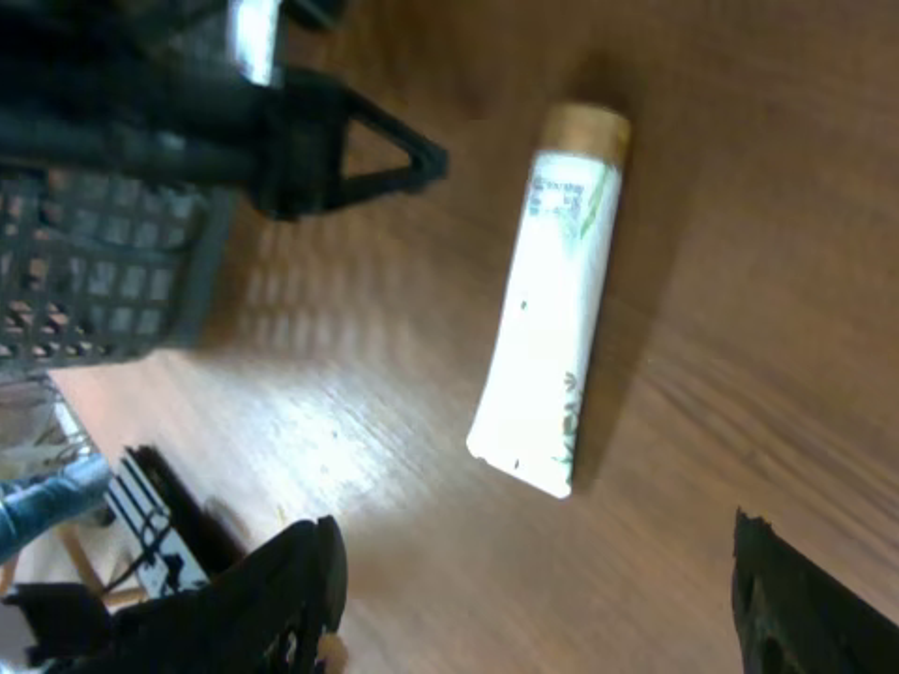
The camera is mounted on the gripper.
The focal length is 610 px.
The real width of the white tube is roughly 5.4 cm.
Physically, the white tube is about 20.9 cm in length.
